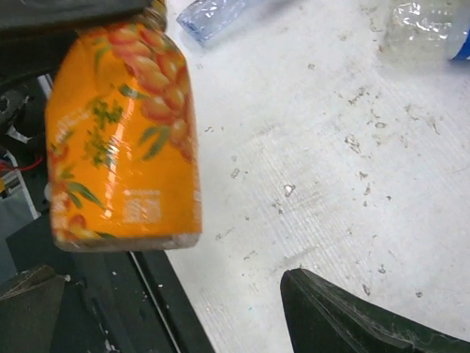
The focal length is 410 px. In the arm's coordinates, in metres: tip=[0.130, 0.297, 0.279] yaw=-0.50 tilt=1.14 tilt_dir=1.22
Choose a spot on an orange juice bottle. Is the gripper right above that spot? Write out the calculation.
Orange juice bottle: at (121, 130)
Going straight down, the gripper lands at: (252, 305)
Gap right in the image ≈ -0.013 m
Gap up in the image ≈ 0.049 m
Image right, in the arm's axes = (cos(yaw), sin(yaw)) = (cos(-0.50), sin(-0.50)) = (0.878, -0.479)
Image up, in the arm's axes = (-sin(yaw), cos(yaw)) = (0.479, 0.878)
Move = gap right · image right + gap up · image up = -0.013 · (0.878, -0.479) + 0.049 · (0.479, 0.878) = (0.012, 0.049) m
Target = tip + move = (0.130, 0.297) + (0.012, 0.049) = (0.142, 0.346) m
Distance to move = √(0.012² + 0.049²) = 0.050 m
Lined up (within 0.02 m)? 0.050 ≥ 0.02, so no
